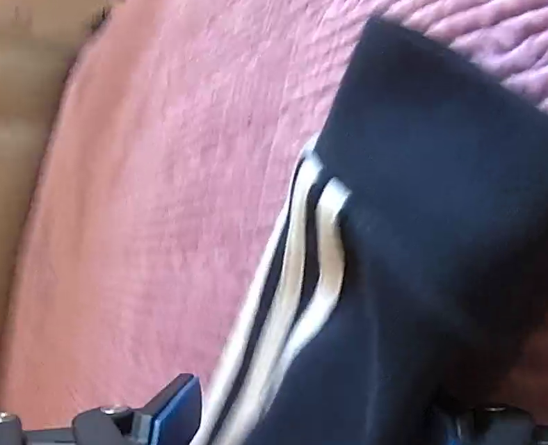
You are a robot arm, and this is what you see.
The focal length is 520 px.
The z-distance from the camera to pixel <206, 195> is 12.3 in.
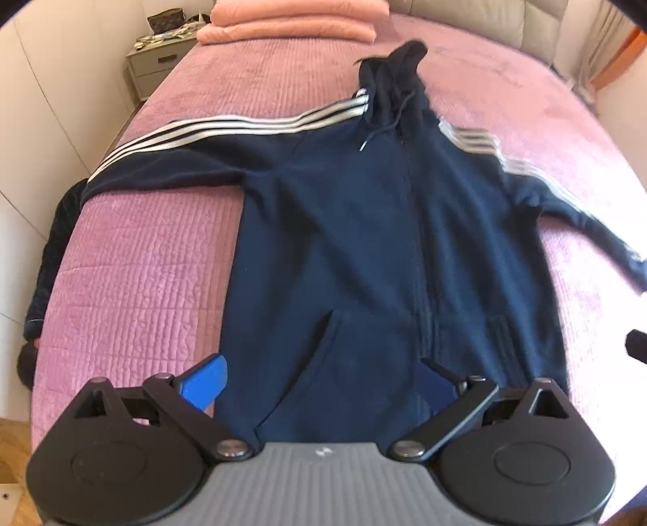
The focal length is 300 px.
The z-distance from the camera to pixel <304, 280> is 14.4 in.
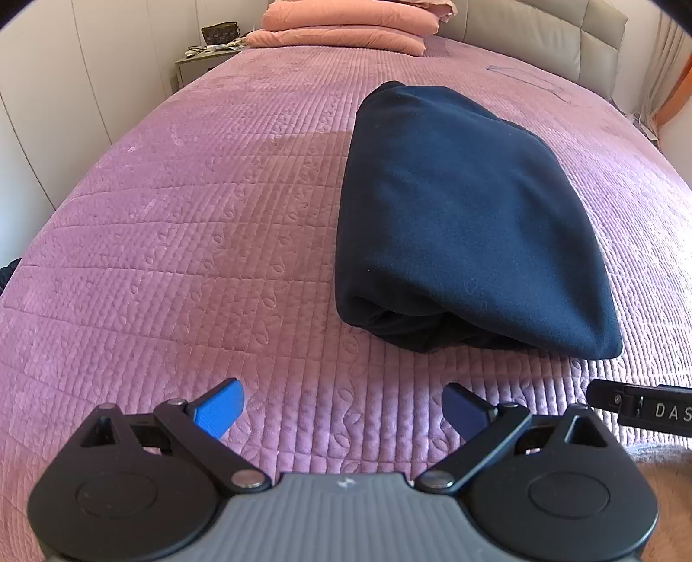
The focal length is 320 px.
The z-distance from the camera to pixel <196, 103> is 17.9 in.
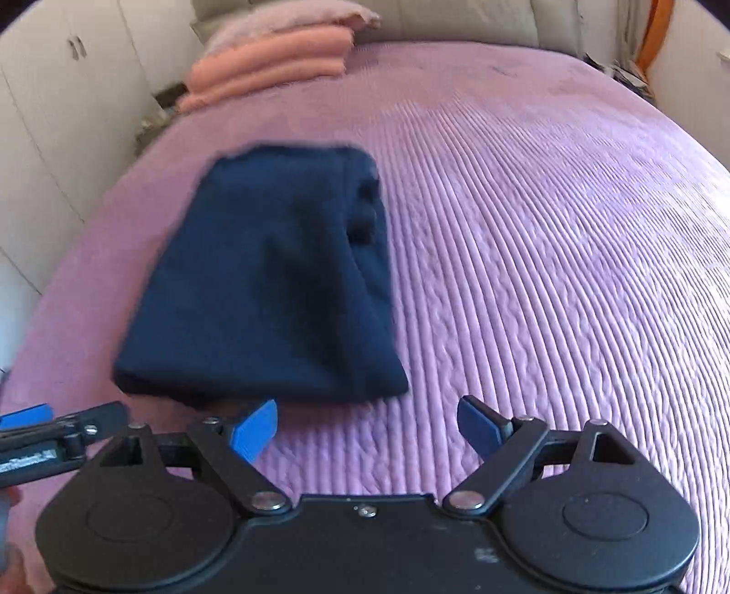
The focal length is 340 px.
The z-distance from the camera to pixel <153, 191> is 20.8 in.
